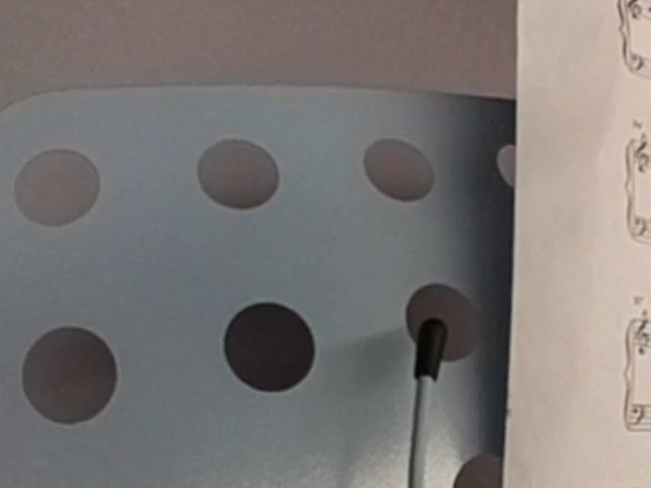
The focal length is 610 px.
Looking at this photo, what's the depth of the spot at pixel (x=44, y=262), in millimetres? Don't use digits. Answer: one hundred nineteen millimetres
Please compute the straight-line distance between the spot at pixel (x=575, y=64) and the spot at pixel (x=381, y=135). I need it in millimetres. Don't use digits. Answer: fifty-three millimetres
Give the depth of the spot at pixel (x=381, y=135) relative to the camera. I need it in millimetres. Don't use digits. Answer: one hundred fifty-six millimetres
what is distance of the spot at pixel (x=361, y=470) to the camera
I need it in millimetres. Don't use digits. Answer: one hundred seventeen millimetres
How far off is the spot at pixel (x=535, y=245) from whoever took this picture, in millimetres? Don't use digits. Answer: one hundred thirty-three millimetres
The spot at pixel (x=129, y=403) vs the spot at pixel (x=575, y=64), which is nearer the lens? Answer: the spot at pixel (x=129, y=403)
